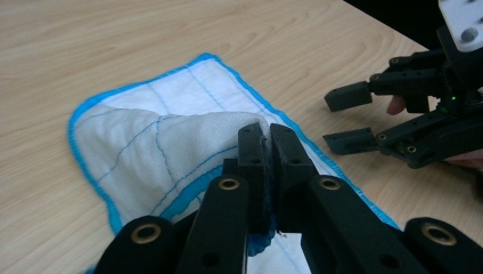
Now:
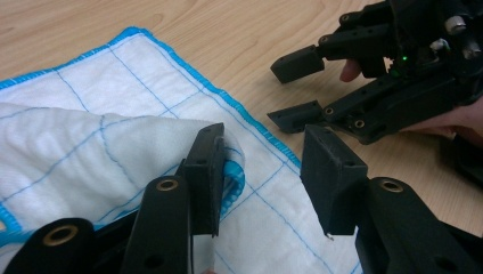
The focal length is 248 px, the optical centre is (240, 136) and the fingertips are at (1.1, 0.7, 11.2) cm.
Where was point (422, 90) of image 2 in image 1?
[469, 123]
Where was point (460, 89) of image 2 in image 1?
out of view
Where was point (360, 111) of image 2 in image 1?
[409, 139]
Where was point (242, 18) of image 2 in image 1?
[295, 53]
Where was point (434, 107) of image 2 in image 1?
[479, 139]
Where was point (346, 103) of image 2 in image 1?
[398, 131]
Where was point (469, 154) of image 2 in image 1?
out of view
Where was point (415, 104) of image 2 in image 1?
[462, 135]
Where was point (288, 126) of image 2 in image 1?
[341, 147]
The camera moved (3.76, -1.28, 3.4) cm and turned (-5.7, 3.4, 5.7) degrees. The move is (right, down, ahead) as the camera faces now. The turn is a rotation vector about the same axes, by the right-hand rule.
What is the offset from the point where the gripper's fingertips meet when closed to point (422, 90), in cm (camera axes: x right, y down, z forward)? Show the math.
In image 1: (469, 123)
Lens distortion: small, but the parallax is too slight for a reliable depth
Estimated depth ≈ 12.9 cm
Right of the camera = (x − centre x) × depth ÷ focal length = (422 − 240) × 12.9 ÷ 248 = 9.5 cm
Down from the camera = (y − centre y) × depth ÷ focal length = (90 − 136) × 12.9 ÷ 248 = -2.4 cm
Offset = (right, down, depth) − fingertips = (9.5, -2.4, 12.9) − (1.1, 0.7, 11.2) = (8.4, -3.1, 1.7) cm
Between the fingers? no
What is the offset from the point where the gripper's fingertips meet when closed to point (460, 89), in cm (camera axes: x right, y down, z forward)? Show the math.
In image 1: out of view, so can't triangulate
Estimated depth ≈ 12.5 cm
Right of the camera ≈ 11.3 cm
Down from the camera ≈ -2.4 cm
Offset = (right, down, depth) − fingertips = (11.3, -2.4, 12.5) − (1.1, 0.7, 11.2) = (10.2, -3.1, 1.3) cm
Between the fingers? no
